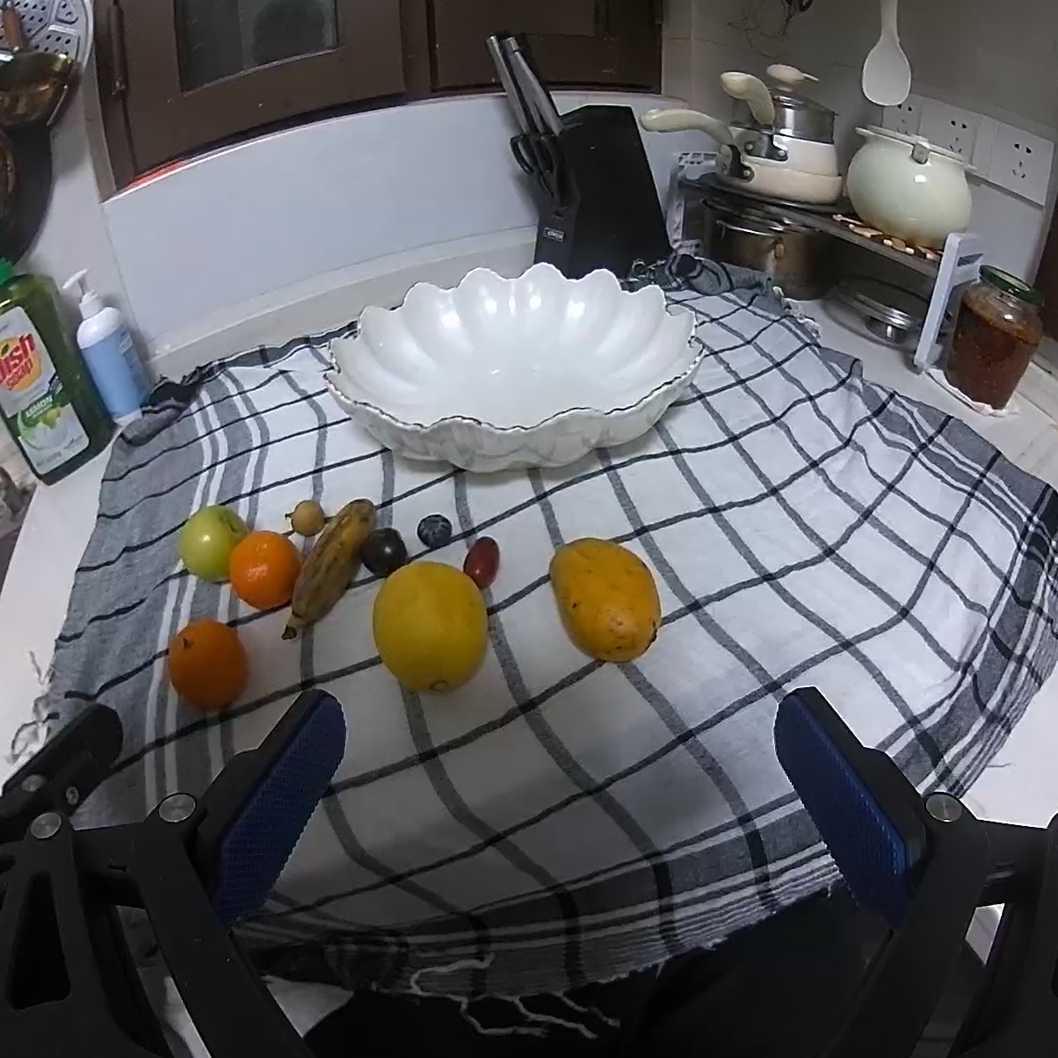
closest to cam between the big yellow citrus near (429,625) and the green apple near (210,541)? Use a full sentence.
Measured from the camera, the closer of the big yellow citrus near (429,625) and the green apple near (210,541) is the big yellow citrus.

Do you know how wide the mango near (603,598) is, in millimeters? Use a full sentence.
The estimated width of the mango near (603,598) is 48 mm.

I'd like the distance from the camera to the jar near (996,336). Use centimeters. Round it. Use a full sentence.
The estimated depth of the jar near (996,336) from the camera is 39 cm.

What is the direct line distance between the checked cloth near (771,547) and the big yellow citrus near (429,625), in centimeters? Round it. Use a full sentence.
Measured point to point, the checked cloth near (771,547) and the big yellow citrus near (429,625) are 21 cm apart.

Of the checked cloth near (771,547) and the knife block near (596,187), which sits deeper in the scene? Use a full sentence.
Checking the checked cloth near (771,547) against the knife block near (596,187), the farther from the camera turns out to be the knife block.

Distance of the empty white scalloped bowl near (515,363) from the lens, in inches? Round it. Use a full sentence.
The estimated depth of the empty white scalloped bowl near (515,363) from the camera is 18 in.

